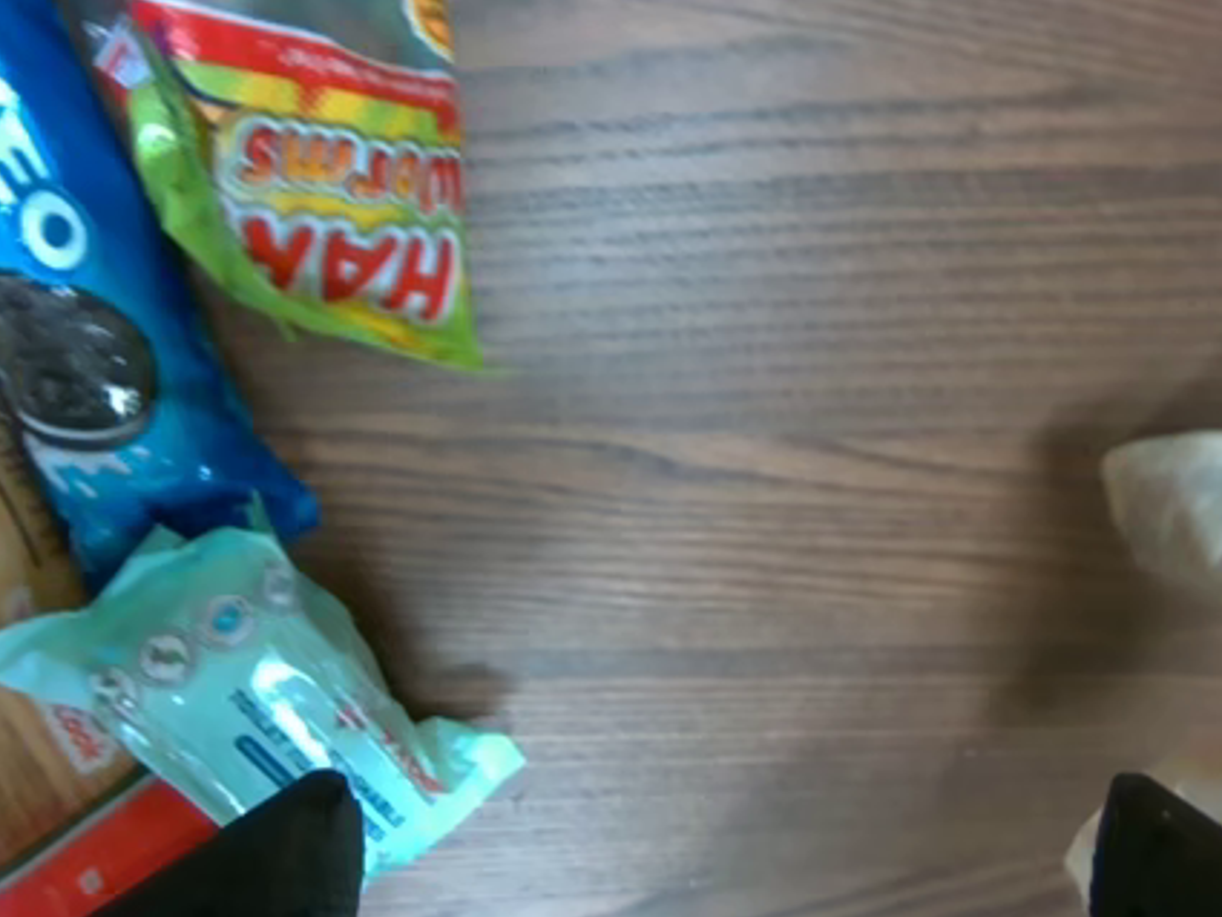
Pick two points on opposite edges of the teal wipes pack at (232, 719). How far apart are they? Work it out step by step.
Actual span ≈ 6.0 cm
Edge pixels: (187, 795), (315, 584)
Span in pixels = √((315 − 187)² + (795 − 584)²) = 247 px
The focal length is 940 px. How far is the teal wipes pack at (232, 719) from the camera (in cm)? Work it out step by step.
Distance = focal length × actual span / span in pixels = 940 × 6.0 / 247 = 22.8 cm
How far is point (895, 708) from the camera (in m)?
0.337
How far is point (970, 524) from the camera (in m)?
0.328
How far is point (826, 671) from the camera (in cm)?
32.6
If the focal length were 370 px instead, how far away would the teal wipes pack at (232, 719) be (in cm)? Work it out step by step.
Distance = focal length × actual span / span in pixels = 370 × 6.0 / 247 = 9.0 cm
